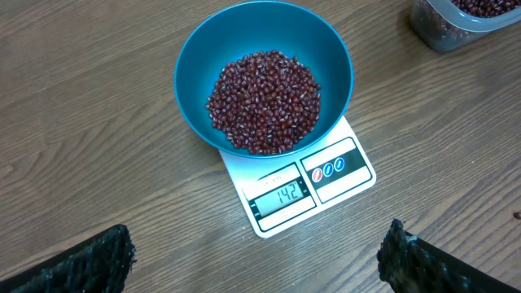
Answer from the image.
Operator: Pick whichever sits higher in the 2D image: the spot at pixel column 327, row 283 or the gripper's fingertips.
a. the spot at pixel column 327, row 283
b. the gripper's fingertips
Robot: b.
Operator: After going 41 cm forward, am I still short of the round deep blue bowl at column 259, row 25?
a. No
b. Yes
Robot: a.
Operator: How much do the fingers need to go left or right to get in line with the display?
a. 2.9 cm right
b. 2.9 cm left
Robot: a.
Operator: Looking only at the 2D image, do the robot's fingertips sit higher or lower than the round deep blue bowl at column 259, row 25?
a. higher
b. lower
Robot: b.
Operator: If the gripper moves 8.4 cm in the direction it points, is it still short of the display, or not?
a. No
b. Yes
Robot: b.
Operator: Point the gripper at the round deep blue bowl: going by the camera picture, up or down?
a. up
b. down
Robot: a.
